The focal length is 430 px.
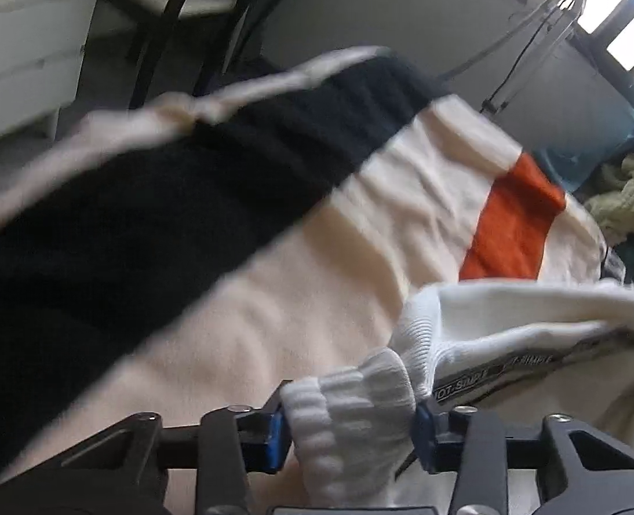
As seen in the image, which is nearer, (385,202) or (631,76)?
(385,202)

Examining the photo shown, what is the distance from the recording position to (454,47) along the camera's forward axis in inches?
55.19

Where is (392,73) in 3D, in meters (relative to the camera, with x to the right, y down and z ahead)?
(0.079, -0.205, 0.445)

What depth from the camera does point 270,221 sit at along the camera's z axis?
23.3 centimetres

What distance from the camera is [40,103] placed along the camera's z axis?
3.019 ft

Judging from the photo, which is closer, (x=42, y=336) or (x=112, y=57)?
(x=42, y=336)

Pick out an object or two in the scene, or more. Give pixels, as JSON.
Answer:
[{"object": "white sweatshirt", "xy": [569, 346]}]

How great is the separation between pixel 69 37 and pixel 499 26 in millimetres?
1371

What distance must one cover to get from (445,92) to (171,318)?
48.1 cm

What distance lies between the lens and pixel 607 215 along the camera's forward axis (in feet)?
3.569

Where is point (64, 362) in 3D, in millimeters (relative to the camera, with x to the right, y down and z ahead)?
(-92, 36, 134)

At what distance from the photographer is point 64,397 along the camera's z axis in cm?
12.7

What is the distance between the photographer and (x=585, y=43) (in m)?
1.276

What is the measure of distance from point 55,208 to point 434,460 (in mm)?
175

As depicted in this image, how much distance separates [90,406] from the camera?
0.429ft

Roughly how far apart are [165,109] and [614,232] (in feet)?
4.186

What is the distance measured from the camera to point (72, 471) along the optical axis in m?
0.068

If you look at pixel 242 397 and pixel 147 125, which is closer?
pixel 242 397
